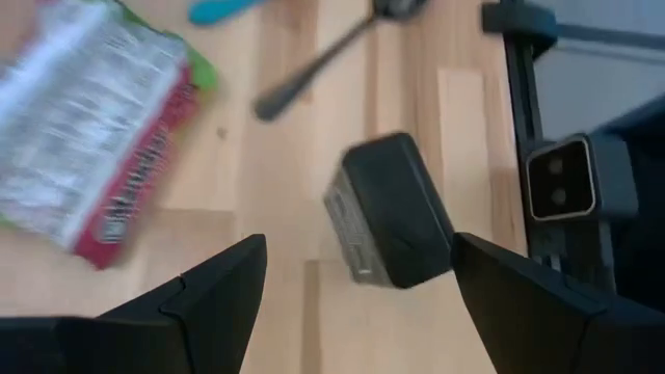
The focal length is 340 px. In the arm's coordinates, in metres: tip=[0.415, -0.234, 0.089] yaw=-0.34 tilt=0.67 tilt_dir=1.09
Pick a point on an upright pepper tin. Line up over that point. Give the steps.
Upright pepper tin: at (390, 211)
Where the gripper would land: (335, 272)
Error right in the image ≈ 0.012 m
Error up in the image ≈ 0.015 m
Image right, in the arm's axes = (cos(yaw), sin(yaw)) = (cos(-0.34), sin(-0.34)) = (0.943, -0.333)
Image up, in the arm's axes = (-sin(yaw), cos(yaw)) = (0.333, 0.943)
Move = error right · image right + error up · image up = 0.012 · (0.943, -0.333) + 0.015 · (0.333, 0.943) = (0.016, 0.010) m
New position = tip + move = (0.415, -0.234) + (0.016, 0.010) = (0.431, -0.224) m
Length of the move = √(0.016² + 0.010²) = 0.019 m
Lined up already (within 0.02 m)? 0.019 < 0.02, so yes
